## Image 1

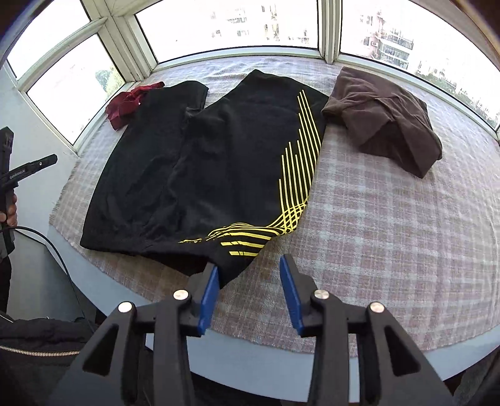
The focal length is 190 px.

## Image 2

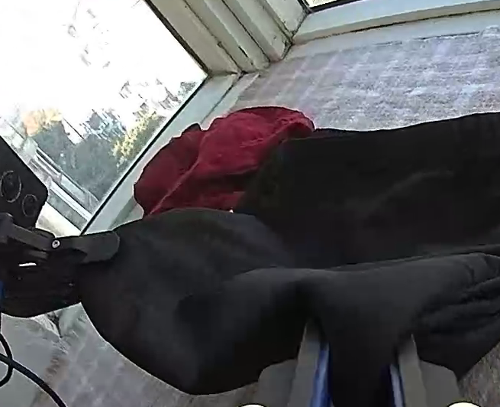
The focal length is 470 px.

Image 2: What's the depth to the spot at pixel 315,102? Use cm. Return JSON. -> {"value_cm": 44.8}
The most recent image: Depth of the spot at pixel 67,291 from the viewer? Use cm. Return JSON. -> {"value_cm": 24.6}
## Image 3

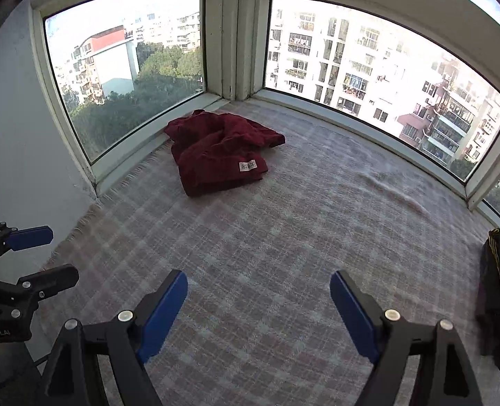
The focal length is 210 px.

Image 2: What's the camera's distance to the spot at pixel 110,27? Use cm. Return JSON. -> {"value_cm": 53.6}
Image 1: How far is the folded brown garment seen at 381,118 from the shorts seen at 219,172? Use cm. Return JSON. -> {"value_cm": 27.9}
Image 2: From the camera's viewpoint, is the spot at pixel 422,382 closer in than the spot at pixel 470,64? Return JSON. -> {"value": true}
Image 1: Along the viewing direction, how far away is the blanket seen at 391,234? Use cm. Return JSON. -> {"value_cm": 21.0}
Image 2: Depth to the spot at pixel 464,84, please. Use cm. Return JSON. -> {"value_cm": 32.4}
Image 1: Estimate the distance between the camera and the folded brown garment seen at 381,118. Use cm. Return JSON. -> {"value_cm": 23.5}
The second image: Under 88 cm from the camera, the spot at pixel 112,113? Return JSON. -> {"value": true}
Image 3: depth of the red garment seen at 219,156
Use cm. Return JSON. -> {"value_cm": 30.4}
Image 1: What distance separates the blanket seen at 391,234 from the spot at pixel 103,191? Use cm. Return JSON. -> {"value_cm": 51.4}
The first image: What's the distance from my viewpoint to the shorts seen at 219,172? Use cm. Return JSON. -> {"value_cm": 28.7}
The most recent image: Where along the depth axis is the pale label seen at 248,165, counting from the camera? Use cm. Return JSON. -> {"value_cm": 31.9}
